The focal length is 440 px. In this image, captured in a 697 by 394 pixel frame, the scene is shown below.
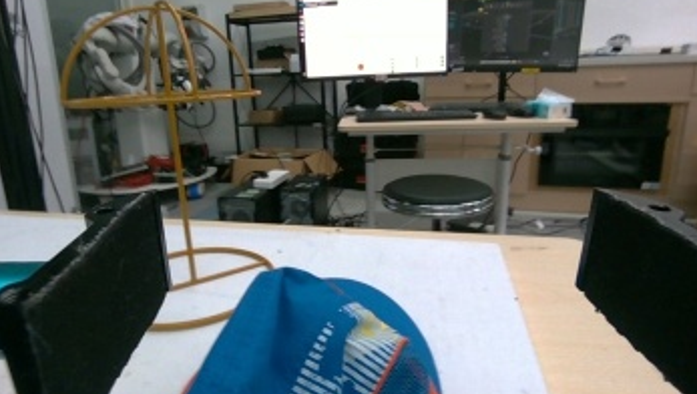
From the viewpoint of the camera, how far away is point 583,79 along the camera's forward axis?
7.681 ft

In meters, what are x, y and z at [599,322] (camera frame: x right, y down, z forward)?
(0.210, 0.105, 0.379)

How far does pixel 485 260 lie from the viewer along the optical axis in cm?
46.5

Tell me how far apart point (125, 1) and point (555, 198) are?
363.3 centimetres

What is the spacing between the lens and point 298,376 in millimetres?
196

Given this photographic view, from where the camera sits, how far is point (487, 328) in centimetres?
34.3

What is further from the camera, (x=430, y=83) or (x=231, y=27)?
(x=231, y=27)

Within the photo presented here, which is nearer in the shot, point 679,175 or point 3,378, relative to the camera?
point 3,378

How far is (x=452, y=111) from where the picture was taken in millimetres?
1714

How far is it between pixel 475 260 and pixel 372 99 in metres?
1.54

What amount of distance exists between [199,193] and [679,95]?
2.85 m

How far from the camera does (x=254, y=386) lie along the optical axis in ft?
0.54

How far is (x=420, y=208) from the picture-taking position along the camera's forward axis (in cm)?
119.1

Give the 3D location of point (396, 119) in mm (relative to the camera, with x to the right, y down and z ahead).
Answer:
(175, -285, 1609)

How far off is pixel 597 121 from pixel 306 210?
167.3 cm

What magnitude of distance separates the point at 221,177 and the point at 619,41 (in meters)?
2.79

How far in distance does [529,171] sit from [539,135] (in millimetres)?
211

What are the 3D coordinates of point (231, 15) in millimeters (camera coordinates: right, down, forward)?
(-836, -1304, 3038)

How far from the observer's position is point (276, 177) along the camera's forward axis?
1.89 m

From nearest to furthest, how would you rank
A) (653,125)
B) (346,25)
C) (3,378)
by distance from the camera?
(3,378) → (346,25) → (653,125)

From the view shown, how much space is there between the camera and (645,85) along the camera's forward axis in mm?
2270

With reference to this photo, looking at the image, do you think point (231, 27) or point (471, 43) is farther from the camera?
point (231, 27)

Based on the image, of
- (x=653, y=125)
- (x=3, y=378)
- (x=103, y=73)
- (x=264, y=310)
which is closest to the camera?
(x=264, y=310)
